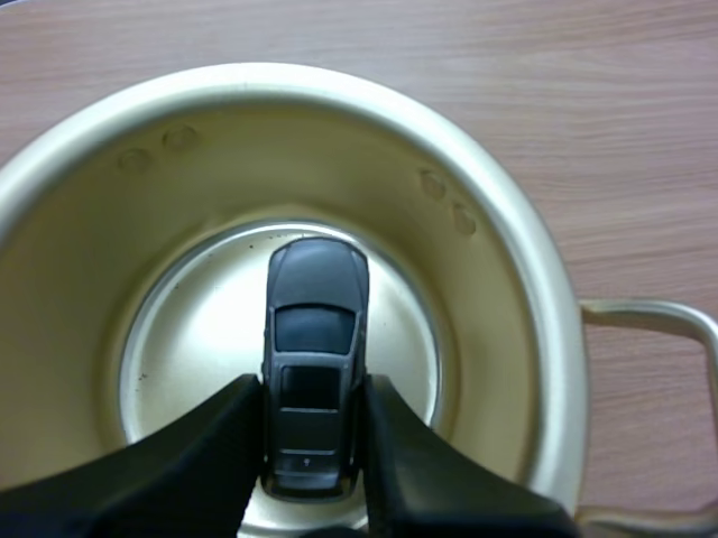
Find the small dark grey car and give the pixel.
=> (x=314, y=325)
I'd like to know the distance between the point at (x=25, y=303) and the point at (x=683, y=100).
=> Best guess: 28.8 centimeters.
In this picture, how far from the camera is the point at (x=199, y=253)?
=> 17.9 centimeters or so.
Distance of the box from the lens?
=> I can't find the box in this picture.
